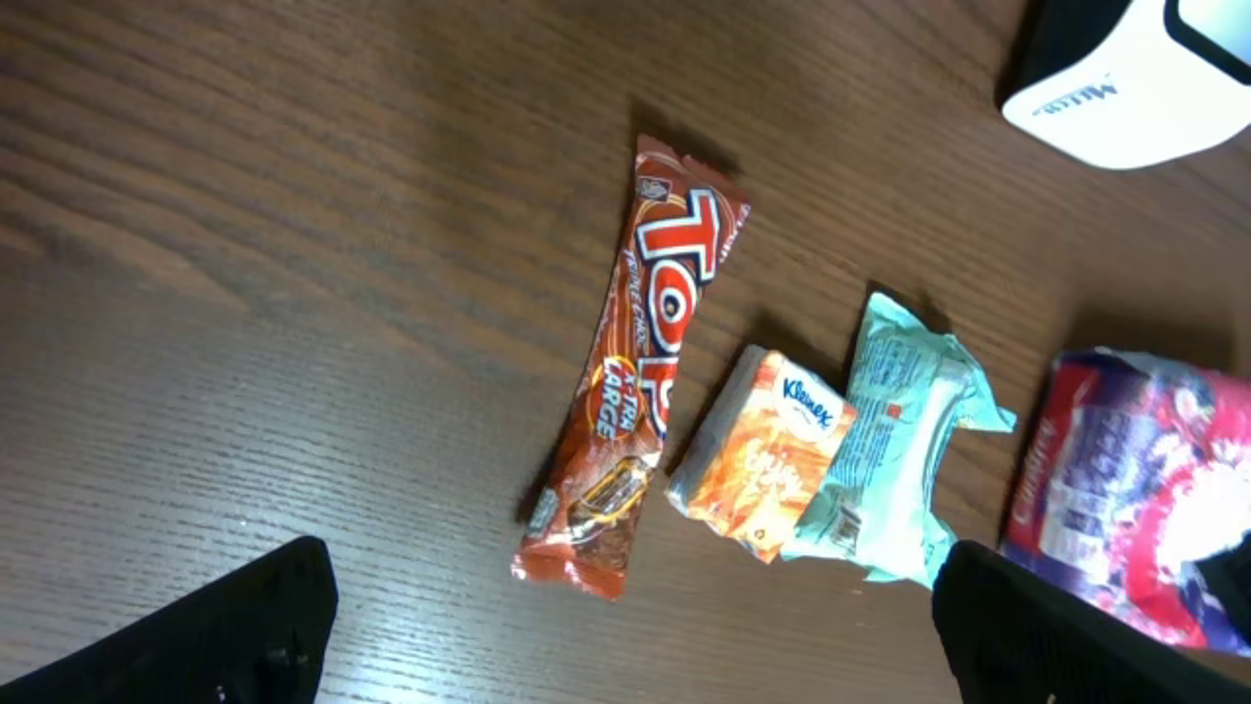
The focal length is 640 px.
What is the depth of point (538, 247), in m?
0.24
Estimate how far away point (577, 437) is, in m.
0.25
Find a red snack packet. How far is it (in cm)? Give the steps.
Position in the image: (689, 214)
Edges: (571, 583), (697, 163)
Size in the image = √((697 − 571)² + (583 − 163)²) = 438 px
Actual size ≈ 16.9 cm
Depth = focal length × actual size ÷ size in the image = 640 × 16.9 ÷ 438 = 24.7 cm
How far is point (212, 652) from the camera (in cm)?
7.2
